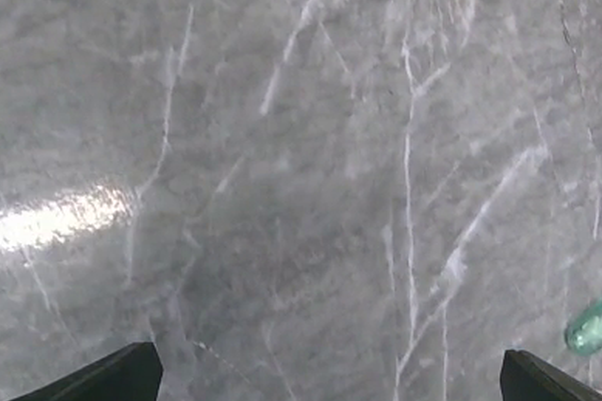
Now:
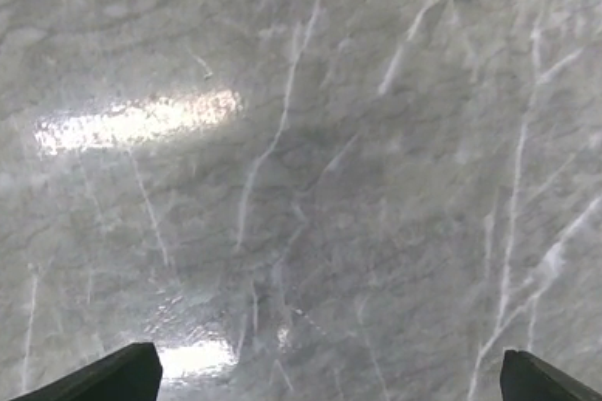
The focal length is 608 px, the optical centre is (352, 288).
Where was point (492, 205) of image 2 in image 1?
[388, 216]
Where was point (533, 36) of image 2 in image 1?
[403, 53]
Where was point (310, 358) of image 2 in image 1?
[220, 395]
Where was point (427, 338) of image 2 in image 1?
[342, 359]
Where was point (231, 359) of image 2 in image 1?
out of view
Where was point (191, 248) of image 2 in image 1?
[75, 288]
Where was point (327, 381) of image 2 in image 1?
out of view
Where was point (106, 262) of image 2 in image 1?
out of view
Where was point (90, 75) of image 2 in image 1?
out of view
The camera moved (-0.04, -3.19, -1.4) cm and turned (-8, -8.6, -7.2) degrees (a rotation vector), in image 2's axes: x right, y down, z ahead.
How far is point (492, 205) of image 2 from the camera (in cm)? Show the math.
Match in image 1: (388, 216)
Lens distortion: small
Without the rotation = (388, 216) rotated by (8, 8.6, 7.2) degrees = (498, 137)
Disparity in y = 137 - 205 = -68 px
Pixels from centre = 137 - 288 = -151 px
Depth = (focal length · move down - pixels from centre · move ahead) / disparity = (608 · (-3.19) - (-151) · (-1.4)) / (-68) = (-1939.52 - 211.4) / (-68) = -2150.92 / (-68) = 31.6 cm
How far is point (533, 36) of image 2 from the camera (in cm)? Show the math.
Match in image 1: (403, 53)
Lens distortion: small
Without the rotation = (403, 53) rotated by (8, 8.6, 7.2) degrees = (542, -44)
Disparity in y = -44 - 36 = -80 px
Pixels from centre = -44 - 288 = -332 px
Depth = (focal length · move down - pixels from centre · move ahead) / disparity = (608 · (-3.19) - (-332) · (-1.4)) / (-80) = (-1939.52 - 464.8) / (-80) = -2404.32 / (-80) = 30.1 cm
